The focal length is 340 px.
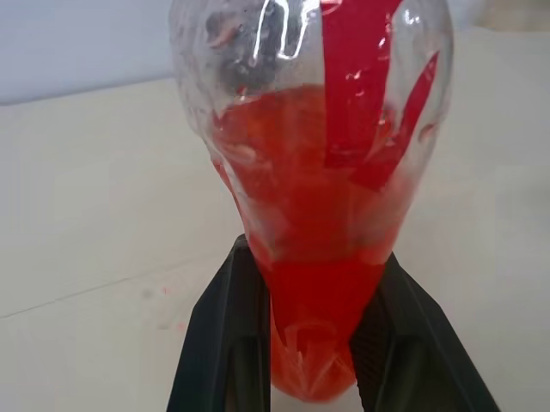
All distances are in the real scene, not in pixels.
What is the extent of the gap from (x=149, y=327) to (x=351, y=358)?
0.467ft

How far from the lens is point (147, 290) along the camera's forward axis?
8.05 inches

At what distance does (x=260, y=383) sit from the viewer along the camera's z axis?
64mm

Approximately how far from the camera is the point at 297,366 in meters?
0.08

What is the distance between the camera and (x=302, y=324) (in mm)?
69

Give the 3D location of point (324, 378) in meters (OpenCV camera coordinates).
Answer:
(0.011, 0.039, 0.077)

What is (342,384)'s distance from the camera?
80mm

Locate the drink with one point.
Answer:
(309,223)

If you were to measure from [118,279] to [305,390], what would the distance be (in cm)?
17.1

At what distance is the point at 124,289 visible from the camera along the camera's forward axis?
0.20m

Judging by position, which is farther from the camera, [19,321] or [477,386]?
[19,321]

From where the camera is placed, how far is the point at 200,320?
6.5cm

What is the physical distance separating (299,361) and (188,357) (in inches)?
1.06

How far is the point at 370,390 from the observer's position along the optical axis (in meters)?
0.07

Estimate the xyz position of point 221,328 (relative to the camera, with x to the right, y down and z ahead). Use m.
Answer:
(-0.010, 0.022, 0.062)

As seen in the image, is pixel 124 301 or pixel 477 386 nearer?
pixel 477 386
